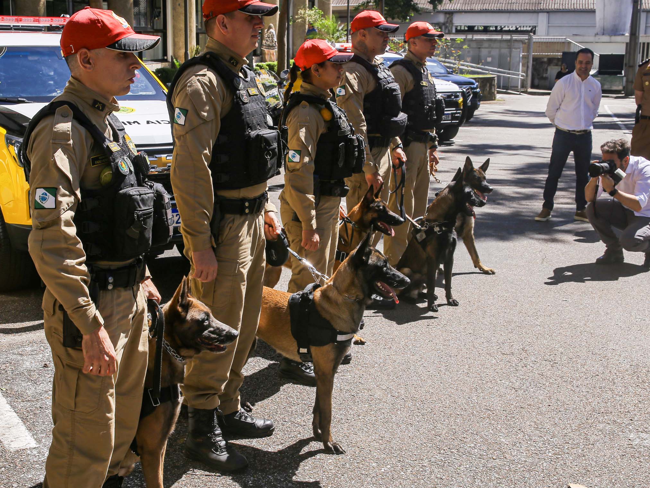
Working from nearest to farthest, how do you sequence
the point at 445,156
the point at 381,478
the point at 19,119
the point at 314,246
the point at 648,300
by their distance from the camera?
the point at 381,478 < the point at 314,246 < the point at 19,119 < the point at 648,300 < the point at 445,156

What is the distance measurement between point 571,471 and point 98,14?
3000 millimetres

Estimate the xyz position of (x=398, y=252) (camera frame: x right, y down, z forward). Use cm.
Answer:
(66, 7, 702)

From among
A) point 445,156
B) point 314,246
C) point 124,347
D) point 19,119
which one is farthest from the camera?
point 445,156

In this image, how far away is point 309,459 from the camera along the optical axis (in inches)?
152

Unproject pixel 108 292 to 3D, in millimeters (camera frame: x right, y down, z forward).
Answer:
(-775, 172, 2736)

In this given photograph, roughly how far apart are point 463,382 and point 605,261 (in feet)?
12.0

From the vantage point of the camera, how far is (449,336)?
5.79 metres

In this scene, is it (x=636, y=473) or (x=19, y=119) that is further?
(x=19, y=119)

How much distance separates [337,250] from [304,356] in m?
2.03

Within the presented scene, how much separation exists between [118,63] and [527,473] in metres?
2.68

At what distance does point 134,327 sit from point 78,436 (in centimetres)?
43

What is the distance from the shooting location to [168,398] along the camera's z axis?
3.09m

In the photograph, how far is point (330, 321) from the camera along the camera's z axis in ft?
13.2

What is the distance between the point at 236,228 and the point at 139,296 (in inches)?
35.3

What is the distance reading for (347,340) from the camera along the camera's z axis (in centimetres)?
402

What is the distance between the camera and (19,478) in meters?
3.49

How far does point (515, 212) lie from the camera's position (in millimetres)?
10410

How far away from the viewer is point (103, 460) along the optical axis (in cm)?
274

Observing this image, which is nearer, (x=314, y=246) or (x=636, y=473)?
(x=636, y=473)

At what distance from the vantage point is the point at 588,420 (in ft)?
14.6

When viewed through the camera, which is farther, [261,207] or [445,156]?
[445,156]

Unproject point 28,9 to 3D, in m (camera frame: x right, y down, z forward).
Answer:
(-6.02, -4.75, 15.41)
